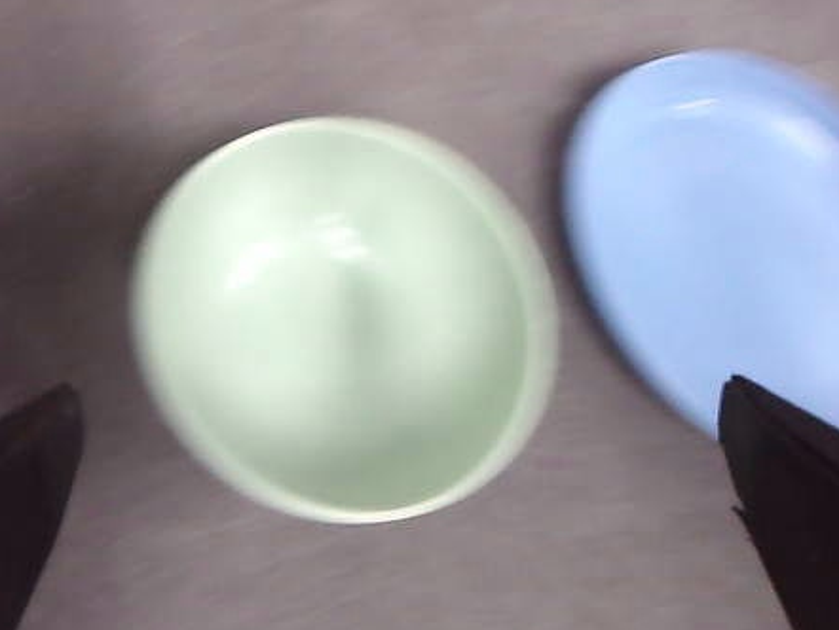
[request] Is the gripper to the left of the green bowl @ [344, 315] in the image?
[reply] No
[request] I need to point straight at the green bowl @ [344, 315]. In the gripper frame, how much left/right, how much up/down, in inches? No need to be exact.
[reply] Left 1 in; down 4 in
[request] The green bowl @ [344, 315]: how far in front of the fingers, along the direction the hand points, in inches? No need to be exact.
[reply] About 8 in
